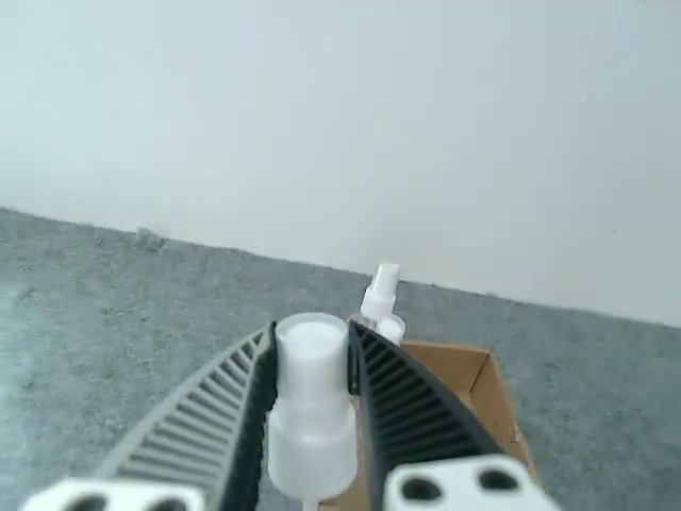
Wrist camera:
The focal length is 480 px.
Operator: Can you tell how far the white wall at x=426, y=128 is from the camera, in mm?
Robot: 464 mm
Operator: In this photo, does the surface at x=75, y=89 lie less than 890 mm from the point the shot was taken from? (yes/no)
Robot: yes
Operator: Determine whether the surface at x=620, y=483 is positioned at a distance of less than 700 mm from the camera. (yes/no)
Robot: yes
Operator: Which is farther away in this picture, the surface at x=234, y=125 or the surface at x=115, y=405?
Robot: the surface at x=234, y=125
